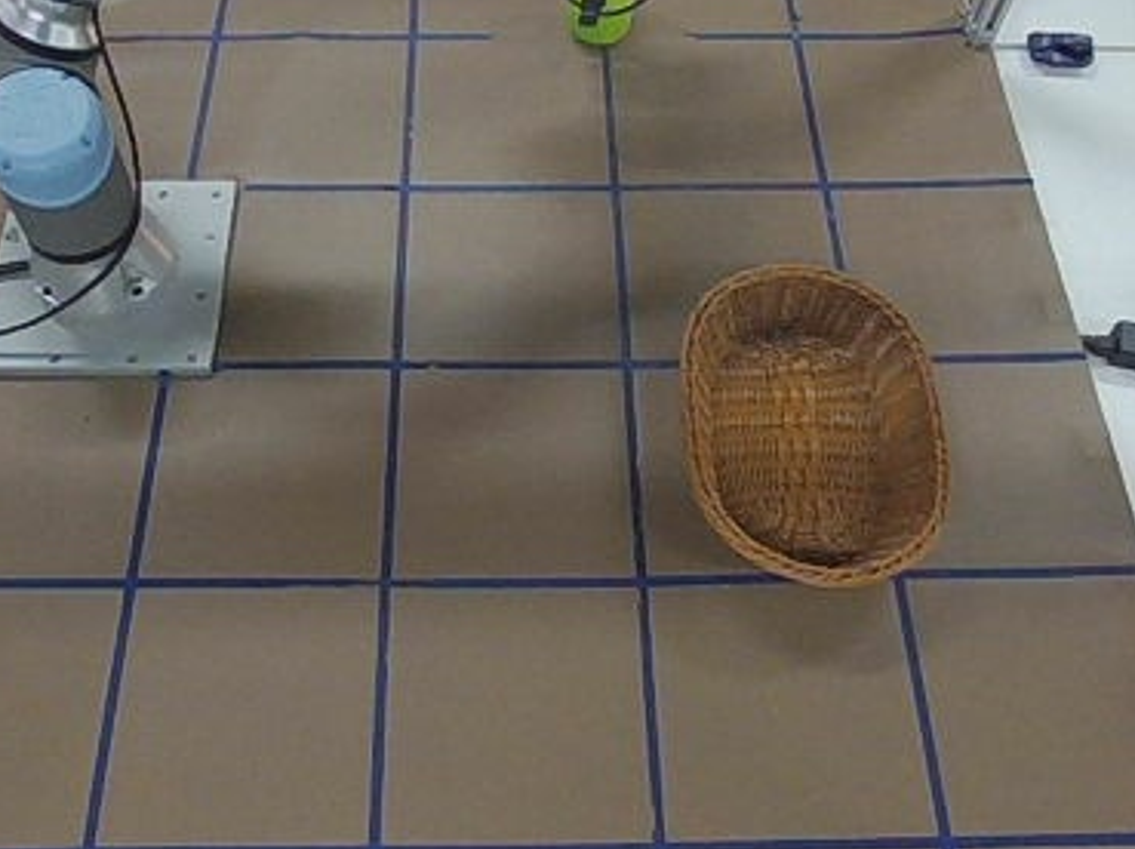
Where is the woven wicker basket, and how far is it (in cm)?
(816, 416), 112.7 cm
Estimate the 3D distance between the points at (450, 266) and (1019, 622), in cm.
67.1
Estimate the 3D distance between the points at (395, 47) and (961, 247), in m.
0.714
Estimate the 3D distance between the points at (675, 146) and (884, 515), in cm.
51.2
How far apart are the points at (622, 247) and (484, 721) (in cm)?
54.4
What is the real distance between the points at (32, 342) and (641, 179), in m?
0.688
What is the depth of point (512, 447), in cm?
113.3
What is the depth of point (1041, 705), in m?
1.000
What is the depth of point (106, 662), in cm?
102.7
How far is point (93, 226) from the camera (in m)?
1.089
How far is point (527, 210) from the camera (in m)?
1.284
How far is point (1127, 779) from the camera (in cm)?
96.7
